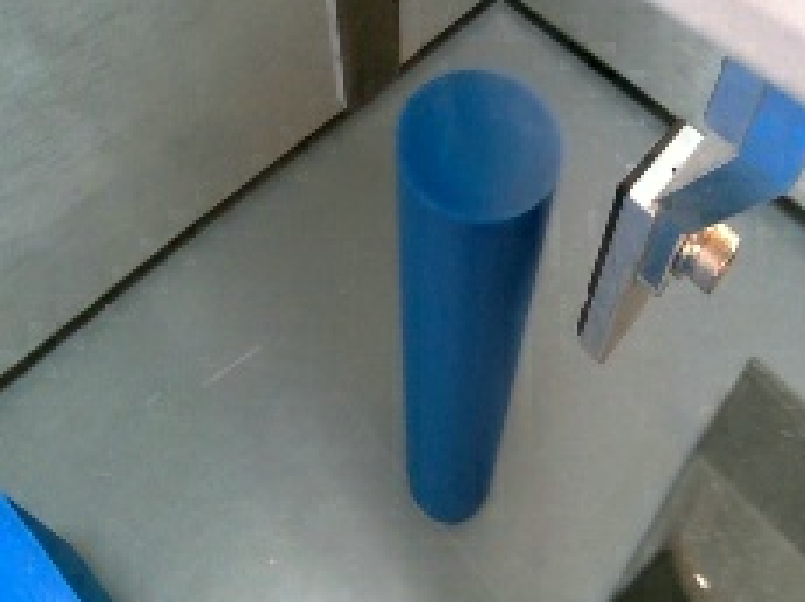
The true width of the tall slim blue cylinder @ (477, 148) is 0.034 meters.
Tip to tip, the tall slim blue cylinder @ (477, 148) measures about 0.146 meters.
